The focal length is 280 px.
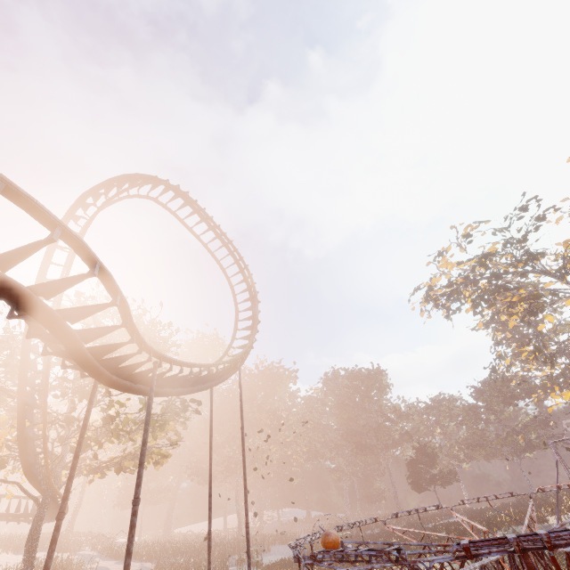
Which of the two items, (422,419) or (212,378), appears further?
(422,419)

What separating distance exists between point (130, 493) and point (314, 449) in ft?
136

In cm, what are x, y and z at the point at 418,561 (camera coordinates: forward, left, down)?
(348, -163, 338)

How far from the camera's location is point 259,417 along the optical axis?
56.9 meters

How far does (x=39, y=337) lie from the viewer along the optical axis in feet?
23.1

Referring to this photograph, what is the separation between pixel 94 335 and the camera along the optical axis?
7.23 metres

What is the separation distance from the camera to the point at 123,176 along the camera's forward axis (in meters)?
17.0

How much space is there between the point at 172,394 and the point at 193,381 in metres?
1.87

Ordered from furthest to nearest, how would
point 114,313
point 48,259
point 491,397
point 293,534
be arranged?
point 491,397 > point 293,534 > point 114,313 > point 48,259

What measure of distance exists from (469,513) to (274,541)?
28.2 m

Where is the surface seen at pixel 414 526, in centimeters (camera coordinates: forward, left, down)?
(3553, -1616, 3015)

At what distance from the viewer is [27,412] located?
1492 cm

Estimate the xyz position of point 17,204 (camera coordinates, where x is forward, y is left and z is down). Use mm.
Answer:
(4902, 4604, -1386)

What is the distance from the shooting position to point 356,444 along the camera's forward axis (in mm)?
53156

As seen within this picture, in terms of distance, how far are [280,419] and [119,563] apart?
115 feet

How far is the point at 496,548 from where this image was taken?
20.5 feet

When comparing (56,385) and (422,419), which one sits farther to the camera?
(422,419)

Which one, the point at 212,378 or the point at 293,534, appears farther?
the point at 293,534

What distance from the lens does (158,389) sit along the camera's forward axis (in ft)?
37.1

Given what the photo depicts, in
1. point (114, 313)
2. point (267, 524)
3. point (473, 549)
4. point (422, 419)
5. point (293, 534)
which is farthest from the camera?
point (267, 524)

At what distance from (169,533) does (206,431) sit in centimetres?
2085

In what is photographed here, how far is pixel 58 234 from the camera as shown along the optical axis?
5.30 m

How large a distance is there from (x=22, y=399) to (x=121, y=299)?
42.6ft
